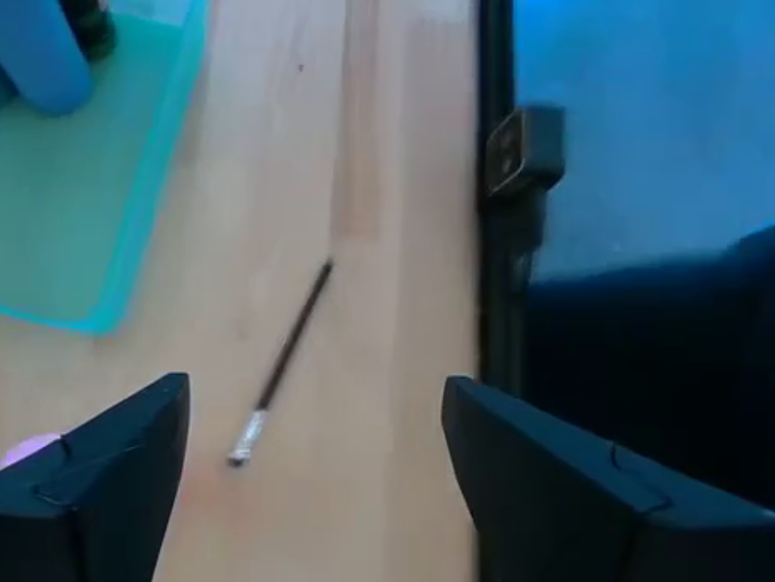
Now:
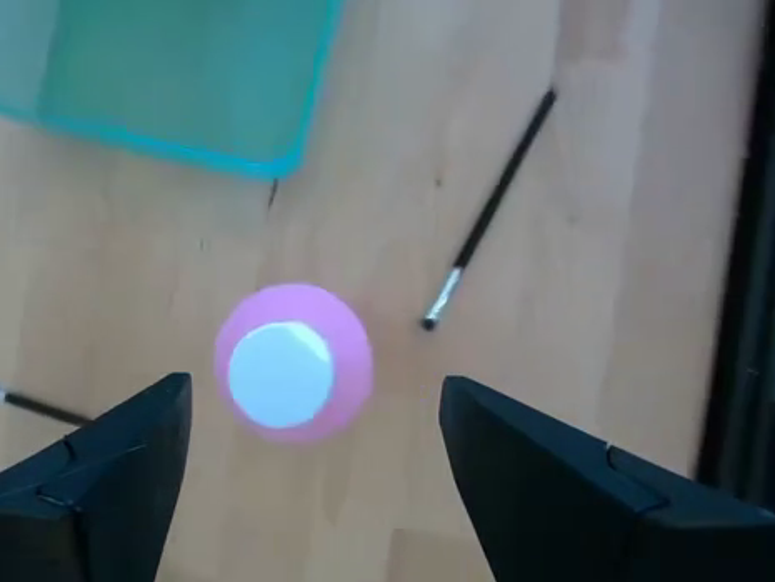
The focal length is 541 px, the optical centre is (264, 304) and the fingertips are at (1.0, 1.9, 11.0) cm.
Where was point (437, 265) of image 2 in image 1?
[242, 409]
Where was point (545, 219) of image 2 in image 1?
[331, 366]
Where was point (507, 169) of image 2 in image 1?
[297, 325]
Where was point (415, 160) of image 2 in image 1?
[222, 317]
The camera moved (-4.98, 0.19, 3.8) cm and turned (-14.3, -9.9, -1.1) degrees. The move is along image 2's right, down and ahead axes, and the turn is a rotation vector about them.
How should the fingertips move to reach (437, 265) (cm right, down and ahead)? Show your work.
Match in image 1: (242, 409)
Lens distortion: small
Without the rotation = (242, 409) rotated by (14.3, 9.9, 1.1) degrees = (335, 273)
Disparity in x = 335 - 437 = -102 px
Pixels from centre = 335 - 264 = 71 px
Depth = (focal length * move right - pixels from centre * move ahead) / disparity = (541 * (-4.98) - 71 * 3.8) / (-102) = (-2694.18 - 269.8) / (-102) = -2963.98 / (-102) = 29.1 cm
Right of the camera = (x - centre x) * depth / focal length = (437 - 264) * 29.1 / 541 = 9.3 cm
Down from the camera = (y - centre y) * depth / focal length = (265 - 304) * 29.1 / 541 = -2.1 cm
From the fingertips = (right, down, depth) - fingertips = (9.3, -2.1, 29.1) - (1.0, 1.9, 11.0) = (8.3, -4.0, 18.1) cm
Would the fingertips close on that exact spot? no
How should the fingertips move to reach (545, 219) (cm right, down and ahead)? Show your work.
Match in image 1: (331, 366)
Lens distortion: small
Without the rotation = (331, 366) rotated by (14.3, 9.9, 1.1) degrees = (430, 232)
Disparity in x = 430 - 545 = -115 px
Pixels from centre = 430 - 264 = 166 px
Depth = (focal length * move right - pixels from centre * move ahead) / disparity = (541 * (-4.98) - 166 * 3.8) / (-115) = (-2694.18 - 630.8) / (-115) = -3324.98 / (-115) = 28.9 cm
Right of the camera = (x - centre x) * depth / focal length = (545 - 264) * 28.9 / 541 = 15.0 cm
Down from the camera = (y - centre y) * depth / focal length = (219 - 304) * 28.9 / 541 = -4.5 cm
From the fingertips = (right, down, depth) - fingertips = (15.0, -4.5, 28.9) - (1.0, 1.9, 11.0) = (14.0, -6.4, 17.9) cm
Would the fingertips close on that exact spot? no
